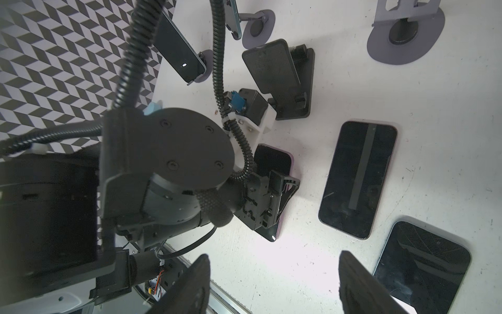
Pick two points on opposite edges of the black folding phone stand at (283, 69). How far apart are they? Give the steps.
True span ≈ 11.5 cm
Edge pixels: (273, 41), (300, 117)
Apparent span = √((300 − 273)² + (117 − 41)²) = 81 px
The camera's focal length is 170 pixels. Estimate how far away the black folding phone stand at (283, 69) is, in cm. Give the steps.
Distance = focal length × true span ÷ apparent span = 170 × 11.5 ÷ 81 = 24.1 cm
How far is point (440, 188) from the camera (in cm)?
20.4
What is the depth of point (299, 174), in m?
0.29
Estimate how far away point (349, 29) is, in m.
0.28
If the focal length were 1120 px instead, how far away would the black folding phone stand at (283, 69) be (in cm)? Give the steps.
Distance = focal length × true span ÷ apparent span = 1120 × 11.5 ÷ 81 = 159.0 cm
